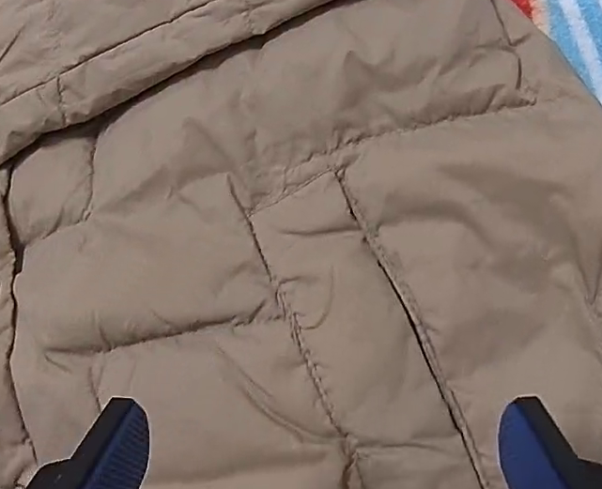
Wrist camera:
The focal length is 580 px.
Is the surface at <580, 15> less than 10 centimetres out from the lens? No
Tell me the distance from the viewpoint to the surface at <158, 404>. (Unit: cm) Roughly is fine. About 21 centimetres.
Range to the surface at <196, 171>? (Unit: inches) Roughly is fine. I'd say 9 inches.
